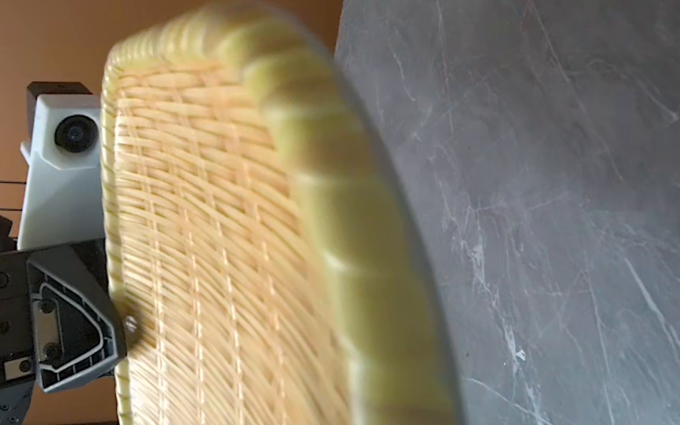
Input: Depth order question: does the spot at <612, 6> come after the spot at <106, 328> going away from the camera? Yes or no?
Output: Yes
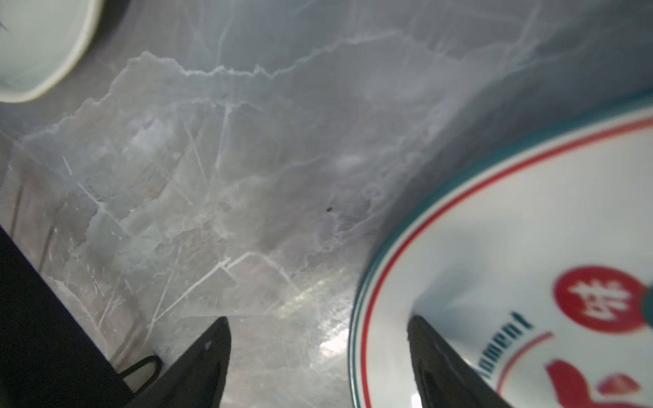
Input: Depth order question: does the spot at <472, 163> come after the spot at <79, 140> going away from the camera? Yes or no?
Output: No
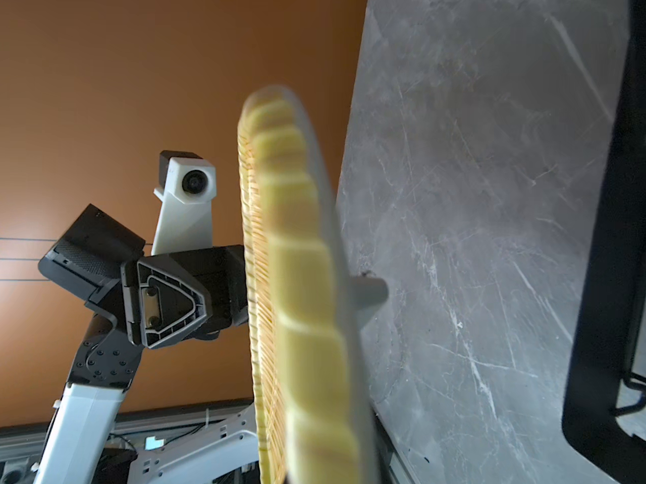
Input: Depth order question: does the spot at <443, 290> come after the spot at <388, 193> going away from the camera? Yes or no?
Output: No
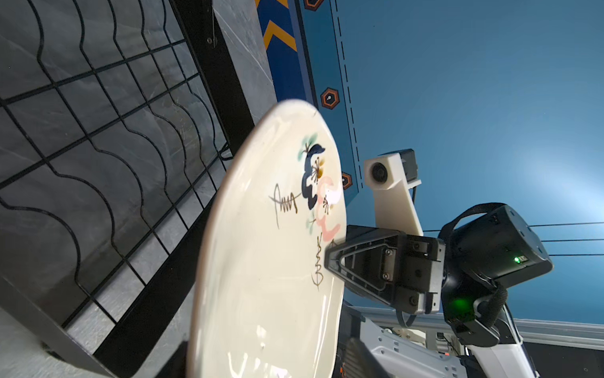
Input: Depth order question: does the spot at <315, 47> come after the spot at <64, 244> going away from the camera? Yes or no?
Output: Yes
